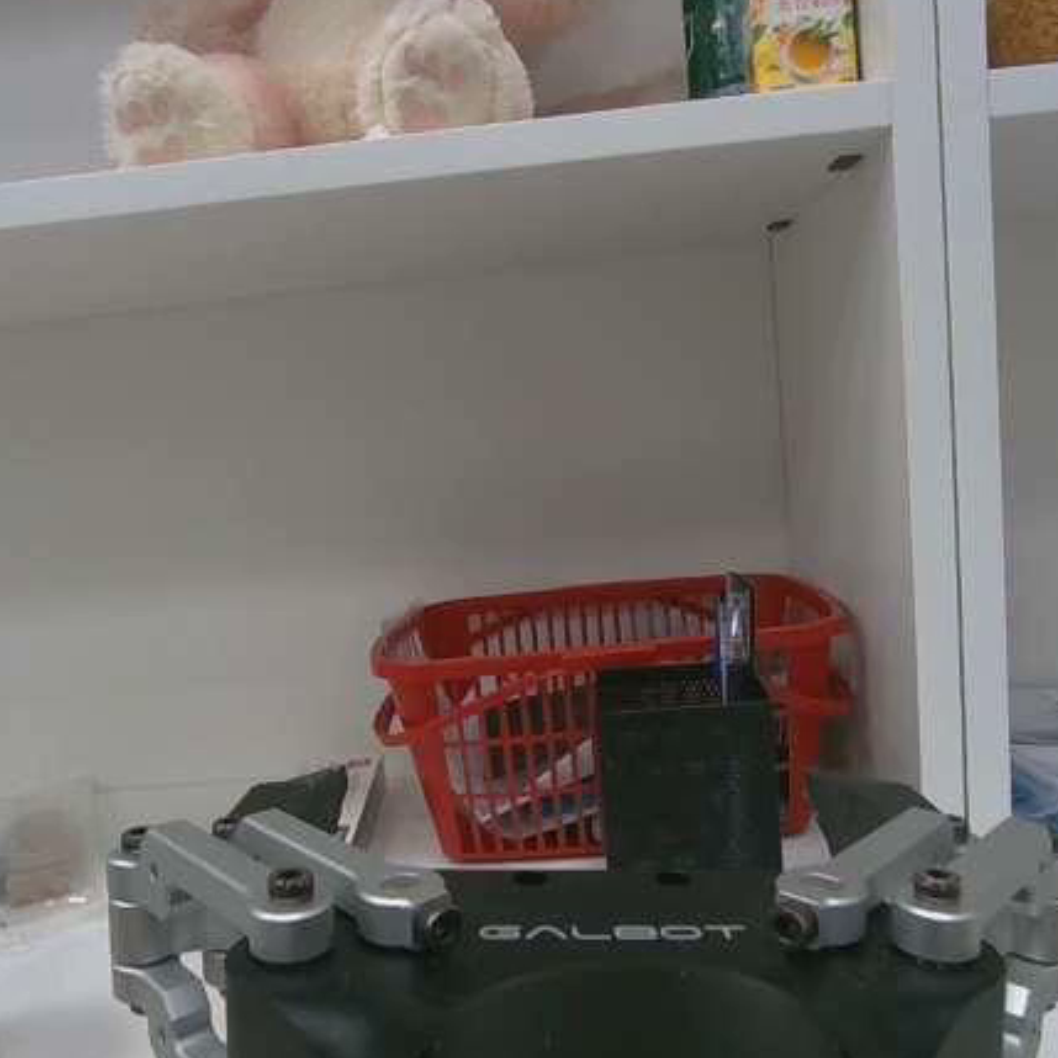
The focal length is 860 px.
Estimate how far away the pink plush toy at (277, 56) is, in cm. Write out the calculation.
Actual size ≈ 21.3 cm
Edge pixels: (104, 77), (569, 21)
Apparent size = √((569 − 104)² + (77 − 21)²) = 468 px
Depth = focal length × actual size / apparent size = 860 × 21.3 / 468 = 39.1 cm
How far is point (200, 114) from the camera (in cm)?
35.1
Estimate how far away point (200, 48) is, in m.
0.42
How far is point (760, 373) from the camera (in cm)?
51.8
